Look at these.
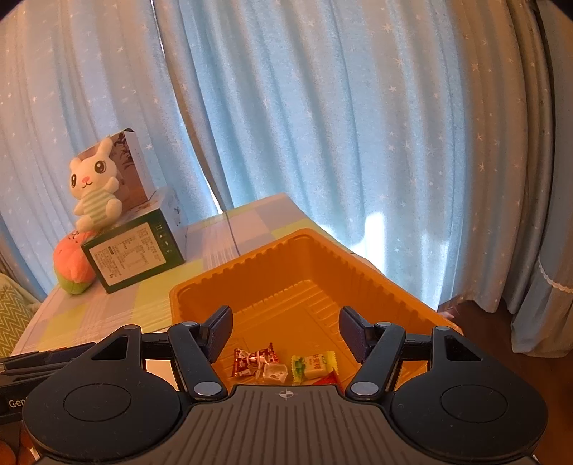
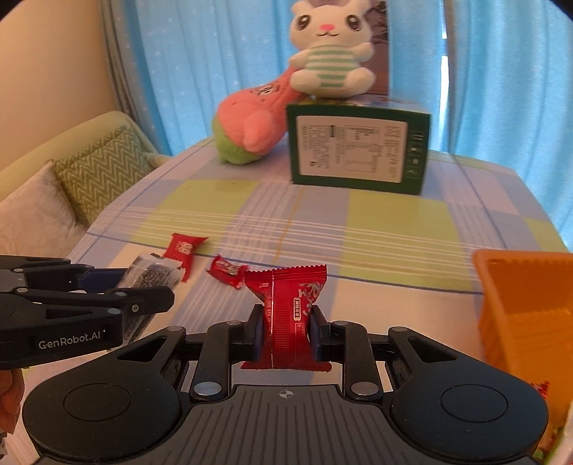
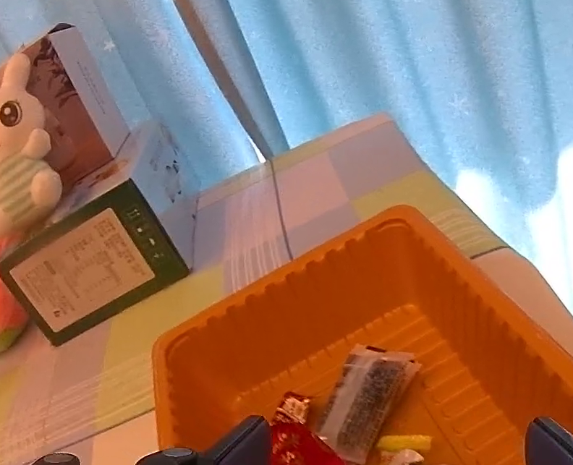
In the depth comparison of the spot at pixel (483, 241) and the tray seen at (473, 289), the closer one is the tray seen at (473, 289).
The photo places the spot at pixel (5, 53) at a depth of 82.6 centimeters.
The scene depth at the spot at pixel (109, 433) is 42.9 centimeters.
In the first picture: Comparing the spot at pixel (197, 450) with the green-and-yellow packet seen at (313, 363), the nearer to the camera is the spot at pixel (197, 450).
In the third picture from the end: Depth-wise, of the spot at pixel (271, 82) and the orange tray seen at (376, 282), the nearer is the orange tray seen at (376, 282).
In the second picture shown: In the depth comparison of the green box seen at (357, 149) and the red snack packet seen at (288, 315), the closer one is the red snack packet.
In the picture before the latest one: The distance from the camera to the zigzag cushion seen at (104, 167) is 87.3 centimeters.
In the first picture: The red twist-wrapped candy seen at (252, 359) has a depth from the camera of 26.4 centimeters.
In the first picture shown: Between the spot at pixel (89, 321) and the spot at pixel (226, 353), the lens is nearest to the spot at pixel (226, 353).
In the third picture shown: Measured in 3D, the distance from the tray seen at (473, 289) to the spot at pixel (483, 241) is 14.5 centimeters.
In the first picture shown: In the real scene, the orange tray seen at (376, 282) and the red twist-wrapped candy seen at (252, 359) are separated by 15.0 centimeters, point to point.
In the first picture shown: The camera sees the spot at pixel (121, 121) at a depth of 66.6 centimeters.
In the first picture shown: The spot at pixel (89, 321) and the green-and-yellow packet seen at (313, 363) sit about 44.8 centimeters from each other.
